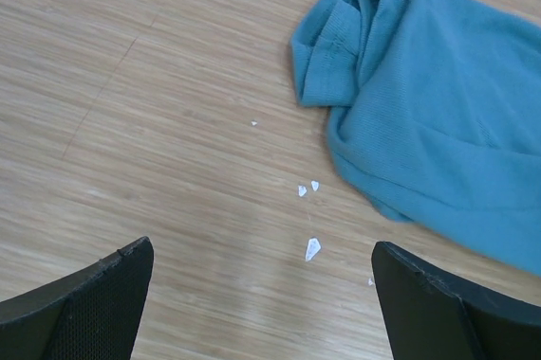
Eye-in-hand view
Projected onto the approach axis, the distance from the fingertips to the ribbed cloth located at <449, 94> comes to 17 cm.
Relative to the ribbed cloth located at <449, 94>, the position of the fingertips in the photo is lower.
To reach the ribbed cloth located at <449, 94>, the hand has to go right.
